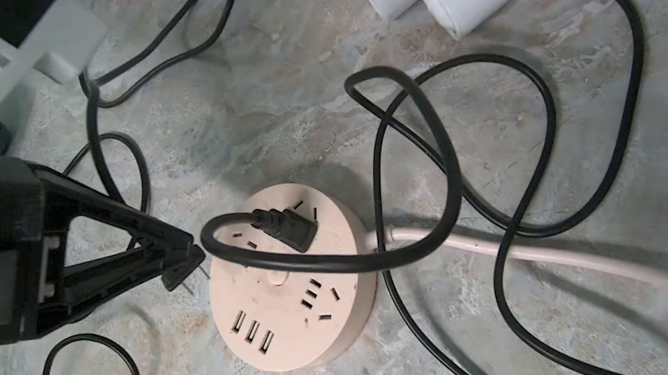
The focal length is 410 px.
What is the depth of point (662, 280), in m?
0.195
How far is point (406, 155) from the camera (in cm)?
26.7
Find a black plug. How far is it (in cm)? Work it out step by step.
Pixel: (284, 225)
Endpoints: (255, 209), (313, 240)
Span in pixels = sqrt((313 - 255)**2 + (240 - 209)**2) = 66 px
True span ~ 3.9 cm
Depth = focal length * true span / span in pixels = 410 * 3.9 / 66 = 24.2 cm
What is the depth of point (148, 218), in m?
0.208
